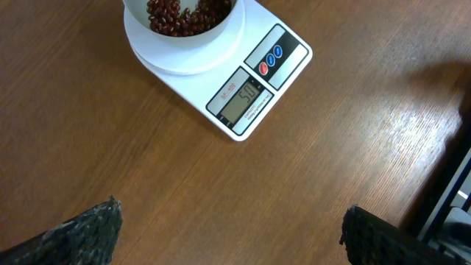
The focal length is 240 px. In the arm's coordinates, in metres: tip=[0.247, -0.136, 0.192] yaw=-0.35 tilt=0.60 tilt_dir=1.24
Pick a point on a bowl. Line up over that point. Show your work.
Bowl: pixel (203, 39)
Going straight down, the gripper lands at: (236, 183)
Offset right in the picture ≈ -0.034 m
Offset up in the picture ≈ 0.149 m
Picture right, in the arm's axes = (cos(yaw), sin(yaw)) = (cos(-0.35), sin(-0.35)) = (0.939, -0.343)
Picture up, in the arm's axes = (-sin(yaw), cos(yaw)) = (0.343, 0.939)
Move = offset right × picture right + offset up × picture up = -0.034 × (0.939, -0.343) + 0.149 × (0.343, 0.939) = (0.019, 0.152) m
New position = tip + move = (0.247, -0.136) + (0.019, 0.152) = (0.266, 0.016) m
Distance to move = √(0.019² + 0.152²) = 0.153 m
Lined up already (within 0.02 m)? 0.153 ≥ 0.02, so no
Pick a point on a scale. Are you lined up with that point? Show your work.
Scale: pixel (231, 76)
Going straight down, the gripper lands at: (236, 183)
Offset right in the picture ≈ -0.007 m
Offset up in the picture ≈ 0.128 m
Picture right, in the arm's axes = (cos(yaw), sin(yaw)) = (cos(-0.35), sin(-0.35)) = (0.939, -0.343)
Picture up, in the arm's axes = (-sin(yaw), cos(yaw)) = (0.343, 0.939)
Move = offset right × picture right + offset up × picture up = -0.007 × (0.939, -0.343) + 0.128 × (0.343, 0.939) = (0.037, 0.123) m
New position = tip + move = (0.247, -0.136) + (0.037, 0.123) = (0.284, -0.013) m
Distance to move = √(0.037² + 0.123²) = 0.128 m
Lined up (within 0.02 m)? 0.128 ≥ 0.02, so no
